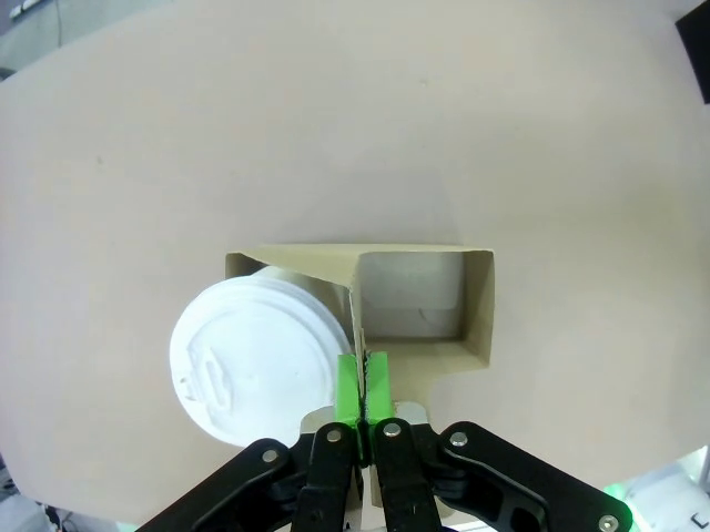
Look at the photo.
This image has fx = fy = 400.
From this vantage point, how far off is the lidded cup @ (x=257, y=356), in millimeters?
174mm
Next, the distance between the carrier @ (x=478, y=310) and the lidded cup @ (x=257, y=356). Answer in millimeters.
218mm
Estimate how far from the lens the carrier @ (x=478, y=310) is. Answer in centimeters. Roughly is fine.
33cm
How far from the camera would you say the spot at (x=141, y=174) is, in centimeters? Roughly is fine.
35cm
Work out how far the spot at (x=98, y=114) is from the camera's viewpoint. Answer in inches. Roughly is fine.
14in
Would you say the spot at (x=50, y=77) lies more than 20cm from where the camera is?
yes
